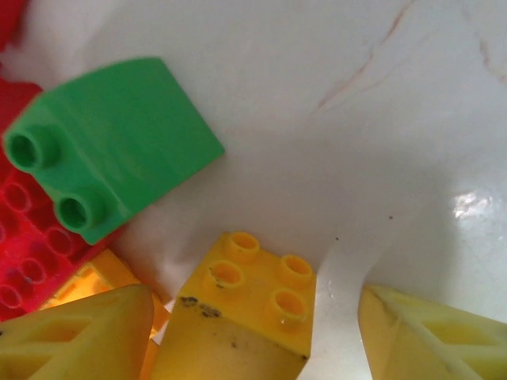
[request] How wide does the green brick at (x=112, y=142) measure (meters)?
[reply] My estimate is 0.041 m.
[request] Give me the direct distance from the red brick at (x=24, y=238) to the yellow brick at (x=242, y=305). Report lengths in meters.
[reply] 0.068 m or so.
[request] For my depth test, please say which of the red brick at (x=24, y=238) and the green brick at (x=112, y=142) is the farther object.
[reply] It would be the red brick.
